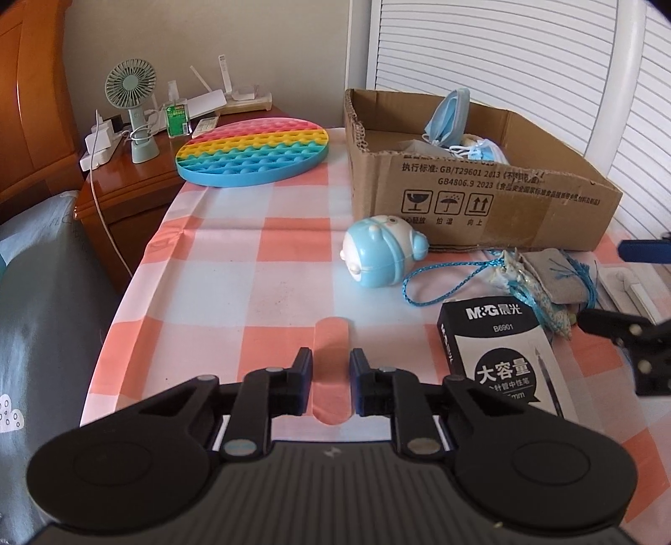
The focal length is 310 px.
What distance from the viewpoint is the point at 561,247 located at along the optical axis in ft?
0.764

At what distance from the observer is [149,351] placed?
166mm

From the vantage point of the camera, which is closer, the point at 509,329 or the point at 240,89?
the point at 509,329

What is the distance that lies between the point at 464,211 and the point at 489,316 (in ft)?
0.274

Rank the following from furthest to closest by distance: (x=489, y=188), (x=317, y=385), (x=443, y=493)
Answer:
(x=489, y=188) > (x=317, y=385) > (x=443, y=493)

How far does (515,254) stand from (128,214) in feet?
1.830

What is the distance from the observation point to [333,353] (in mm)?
168

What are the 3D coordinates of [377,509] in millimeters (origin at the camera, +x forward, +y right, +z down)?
(44, 8, 40)

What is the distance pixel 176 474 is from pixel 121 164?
65.8cm

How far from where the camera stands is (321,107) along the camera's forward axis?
0.910 meters

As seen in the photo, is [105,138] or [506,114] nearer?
[506,114]

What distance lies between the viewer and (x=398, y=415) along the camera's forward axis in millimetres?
74

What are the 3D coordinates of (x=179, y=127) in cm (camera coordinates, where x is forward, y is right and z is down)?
(55.8, -32.7, -33.3)

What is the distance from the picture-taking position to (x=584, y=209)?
19.8cm

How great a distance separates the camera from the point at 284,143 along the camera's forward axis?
35.0 centimetres

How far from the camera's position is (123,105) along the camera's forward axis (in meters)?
0.417

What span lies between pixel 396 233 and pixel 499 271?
0.074 m

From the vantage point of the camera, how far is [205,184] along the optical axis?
0.302 meters

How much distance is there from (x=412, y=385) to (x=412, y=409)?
0.66 inches

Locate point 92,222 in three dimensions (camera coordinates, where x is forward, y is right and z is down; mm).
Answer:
(422, -416, -103)

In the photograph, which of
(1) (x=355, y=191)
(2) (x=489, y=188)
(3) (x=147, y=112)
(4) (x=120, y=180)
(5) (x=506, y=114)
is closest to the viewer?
(2) (x=489, y=188)

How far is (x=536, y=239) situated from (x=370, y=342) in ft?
0.579
